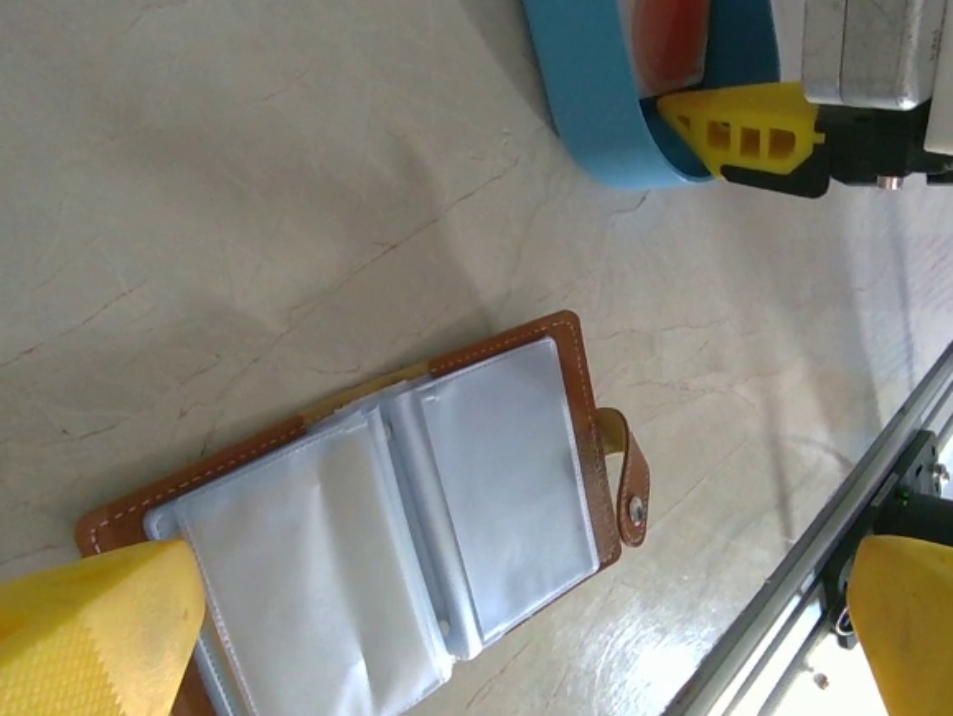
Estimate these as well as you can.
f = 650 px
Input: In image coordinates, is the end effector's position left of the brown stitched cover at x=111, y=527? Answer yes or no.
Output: no
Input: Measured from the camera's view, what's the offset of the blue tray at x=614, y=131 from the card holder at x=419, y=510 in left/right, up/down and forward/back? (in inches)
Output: 2.5 inches right, 4.9 inches up and 0.8 inches forward
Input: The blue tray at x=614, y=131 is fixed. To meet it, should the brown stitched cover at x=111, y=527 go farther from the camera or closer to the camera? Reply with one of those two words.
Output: farther
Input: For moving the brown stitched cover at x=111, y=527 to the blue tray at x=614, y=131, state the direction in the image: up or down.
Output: up
